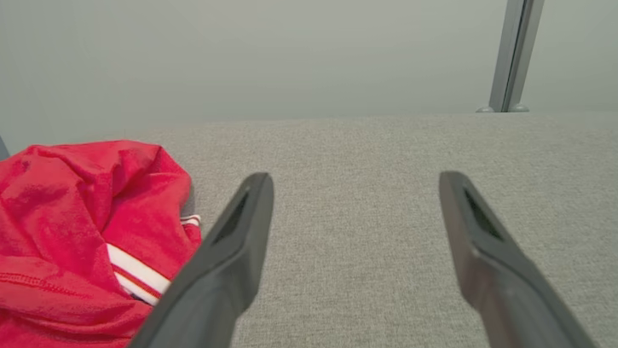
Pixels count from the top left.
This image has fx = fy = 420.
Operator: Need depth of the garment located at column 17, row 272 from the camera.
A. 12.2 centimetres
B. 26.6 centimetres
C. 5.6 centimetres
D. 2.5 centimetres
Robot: B
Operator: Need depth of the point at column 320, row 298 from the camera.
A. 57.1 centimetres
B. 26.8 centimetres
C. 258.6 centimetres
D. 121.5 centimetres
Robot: B
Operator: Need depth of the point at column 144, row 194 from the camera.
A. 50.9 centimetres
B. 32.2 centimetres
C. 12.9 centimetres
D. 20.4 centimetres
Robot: B
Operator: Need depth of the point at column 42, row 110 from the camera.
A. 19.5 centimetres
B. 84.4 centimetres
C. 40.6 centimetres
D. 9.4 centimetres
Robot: B
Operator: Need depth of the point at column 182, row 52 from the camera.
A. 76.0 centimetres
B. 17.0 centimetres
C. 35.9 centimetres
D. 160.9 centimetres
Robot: A
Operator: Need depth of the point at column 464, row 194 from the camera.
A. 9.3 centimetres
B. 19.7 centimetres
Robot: A
